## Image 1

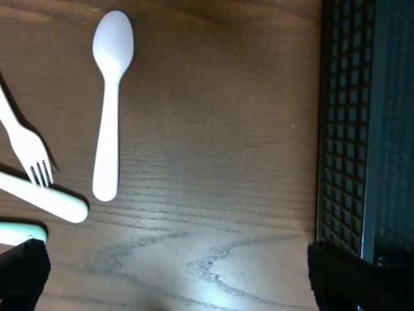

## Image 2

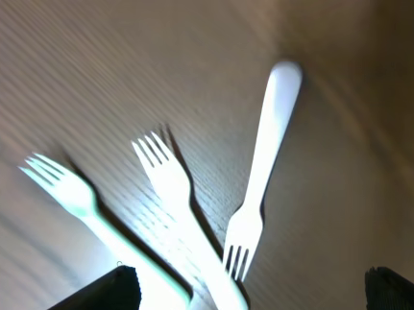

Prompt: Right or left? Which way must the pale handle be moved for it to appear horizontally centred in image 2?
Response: left

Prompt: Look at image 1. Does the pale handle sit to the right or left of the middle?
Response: left

